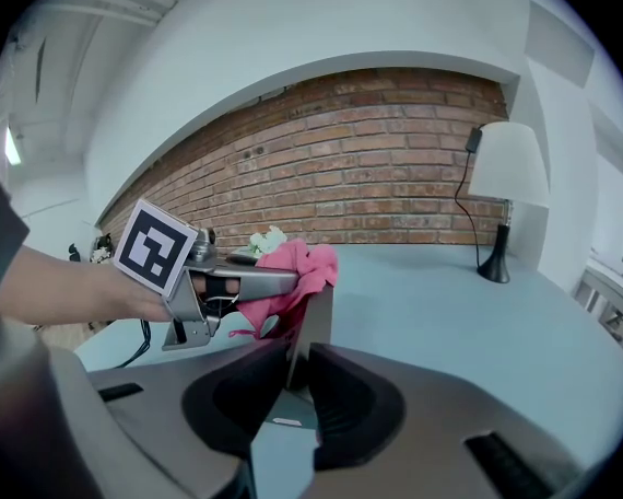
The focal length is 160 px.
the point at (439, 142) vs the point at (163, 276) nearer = The point at (163, 276)
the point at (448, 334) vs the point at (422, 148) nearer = The point at (448, 334)
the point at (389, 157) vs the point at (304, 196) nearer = The point at (389, 157)
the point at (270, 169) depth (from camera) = 0.661 meters
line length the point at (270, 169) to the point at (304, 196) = 0.195 meters
